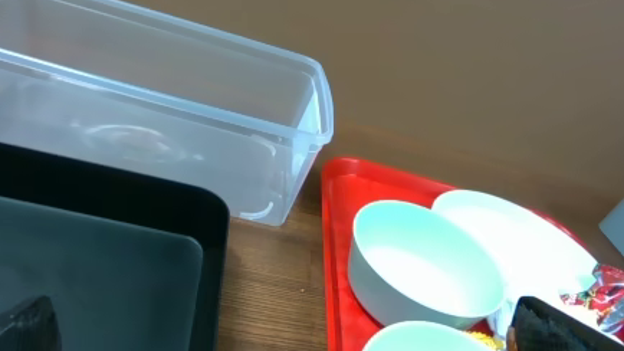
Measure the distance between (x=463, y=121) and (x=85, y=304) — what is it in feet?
1.760

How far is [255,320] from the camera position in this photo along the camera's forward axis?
31.2 cm

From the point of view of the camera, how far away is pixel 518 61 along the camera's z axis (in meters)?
0.613

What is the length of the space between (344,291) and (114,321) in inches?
6.48

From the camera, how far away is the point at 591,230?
1.962ft

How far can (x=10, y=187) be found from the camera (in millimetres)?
314

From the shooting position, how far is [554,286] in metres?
0.454

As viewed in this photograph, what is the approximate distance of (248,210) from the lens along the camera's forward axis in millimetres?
385

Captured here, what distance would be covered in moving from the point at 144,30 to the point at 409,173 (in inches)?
12.58

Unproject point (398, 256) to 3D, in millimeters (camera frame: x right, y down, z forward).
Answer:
(72, 67, 397)

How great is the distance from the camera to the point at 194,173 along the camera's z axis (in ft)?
1.181

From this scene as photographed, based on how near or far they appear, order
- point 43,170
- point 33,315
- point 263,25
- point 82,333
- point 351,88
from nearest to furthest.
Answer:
point 33,315, point 82,333, point 43,170, point 263,25, point 351,88

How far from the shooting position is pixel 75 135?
0.337 m

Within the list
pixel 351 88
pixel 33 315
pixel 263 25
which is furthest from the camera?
pixel 351 88

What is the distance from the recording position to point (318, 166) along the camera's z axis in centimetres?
50.8

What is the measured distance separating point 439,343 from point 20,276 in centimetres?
25.5

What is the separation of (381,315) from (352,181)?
0.193 m

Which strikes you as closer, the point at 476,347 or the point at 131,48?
the point at 476,347

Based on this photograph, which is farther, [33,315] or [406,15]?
[406,15]

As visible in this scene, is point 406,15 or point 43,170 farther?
point 406,15

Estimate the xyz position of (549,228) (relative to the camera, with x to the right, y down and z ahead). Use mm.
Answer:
(255, 56, 515)

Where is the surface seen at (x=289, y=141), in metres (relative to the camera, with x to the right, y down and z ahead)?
(-0.017, -0.025, 0.339)

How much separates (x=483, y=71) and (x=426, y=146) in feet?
0.401
